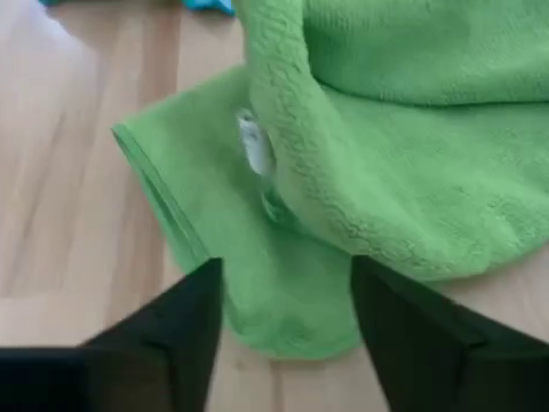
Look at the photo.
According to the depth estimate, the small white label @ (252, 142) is 12.9 cm from the camera.
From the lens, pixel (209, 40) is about 23.6 cm away.
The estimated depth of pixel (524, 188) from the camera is 15.0 cm.
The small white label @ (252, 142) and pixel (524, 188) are 10.9 cm apart.
